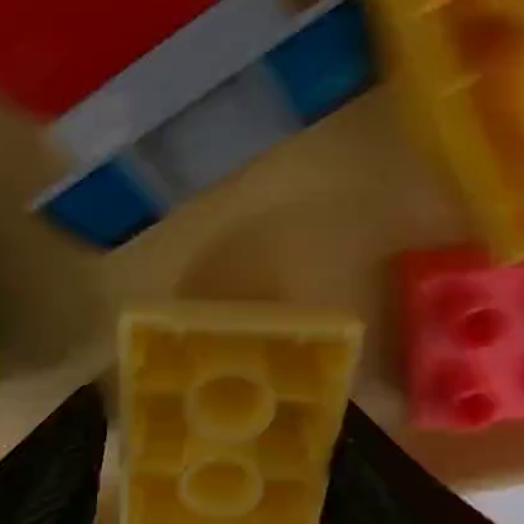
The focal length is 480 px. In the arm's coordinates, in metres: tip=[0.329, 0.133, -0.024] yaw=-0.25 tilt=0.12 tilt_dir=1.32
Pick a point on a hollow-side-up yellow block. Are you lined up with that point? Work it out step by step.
Hollow-side-up yellow block: pixel (481, 10)
Spot straight below the gripper: (203, 407)
Error right in the image ≈ 0.029 m
Error up in the image ≈ 0.069 m
Image right, in the arm's axes = (cos(yaw), sin(yaw)) = (cos(-0.25), sin(-0.25)) = (0.969, -0.247)
Image up, in the arm's axes = (-sin(yaw), cos(yaw)) = (0.247, 0.969)
Move = error right × image right + error up × image up = 0.029 × (0.969, -0.247) + 0.069 × (0.247, 0.969) = (0.045, 0.060) m
Target = tip + move = (0.329, 0.133) + (0.045, 0.060) = (0.374, 0.193) m
Distance to move = √(0.045² + 0.060²) = 0.075 m
Lined up (within 0.02 m)? 0.075 ≥ 0.02, so no
